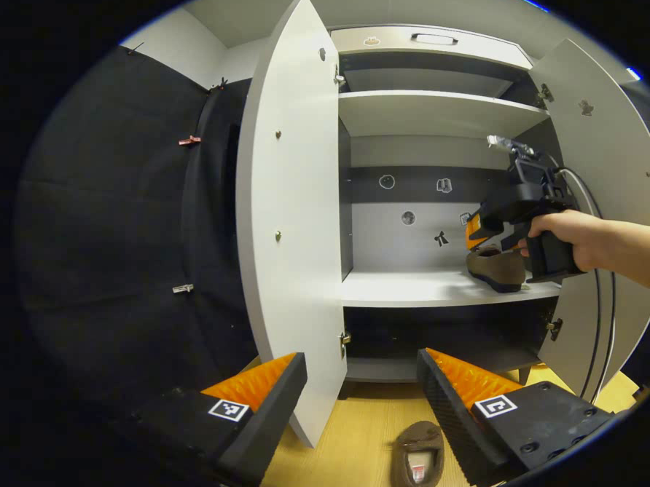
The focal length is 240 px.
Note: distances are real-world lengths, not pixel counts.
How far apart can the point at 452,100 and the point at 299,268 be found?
0.477 metres

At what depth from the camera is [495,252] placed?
0.409m

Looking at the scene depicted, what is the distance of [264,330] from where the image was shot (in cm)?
16.8

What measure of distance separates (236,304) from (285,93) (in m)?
0.980

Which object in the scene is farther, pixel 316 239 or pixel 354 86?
pixel 354 86

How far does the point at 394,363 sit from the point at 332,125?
0.554 m

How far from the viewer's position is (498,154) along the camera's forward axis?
0.516 meters

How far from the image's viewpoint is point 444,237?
60.5 cm

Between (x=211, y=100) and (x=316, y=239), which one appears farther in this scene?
(x=211, y=100)

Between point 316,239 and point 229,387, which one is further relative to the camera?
point 316,239

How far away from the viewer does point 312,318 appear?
0.874 feet

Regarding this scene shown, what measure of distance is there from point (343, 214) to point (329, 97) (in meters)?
0.297

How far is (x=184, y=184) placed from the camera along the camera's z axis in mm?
873

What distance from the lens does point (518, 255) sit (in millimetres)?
314

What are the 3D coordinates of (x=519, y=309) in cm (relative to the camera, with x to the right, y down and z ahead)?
(51.4, 20.5, 43.8)

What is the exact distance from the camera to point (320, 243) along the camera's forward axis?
1.005 ft

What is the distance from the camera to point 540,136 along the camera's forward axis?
31.5 cm

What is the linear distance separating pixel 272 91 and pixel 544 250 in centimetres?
35.8

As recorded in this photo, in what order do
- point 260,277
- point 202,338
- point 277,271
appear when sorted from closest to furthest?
point 260,277
point 277,271
point 202,338

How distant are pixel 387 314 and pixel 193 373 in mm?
967

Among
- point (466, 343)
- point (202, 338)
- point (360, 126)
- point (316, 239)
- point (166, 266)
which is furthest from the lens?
point (202, 338)

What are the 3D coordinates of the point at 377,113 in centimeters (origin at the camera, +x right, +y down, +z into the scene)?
(11.1, -34.8, 45.6)

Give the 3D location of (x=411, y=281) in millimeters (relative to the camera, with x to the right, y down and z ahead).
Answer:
(194, 98, 494)
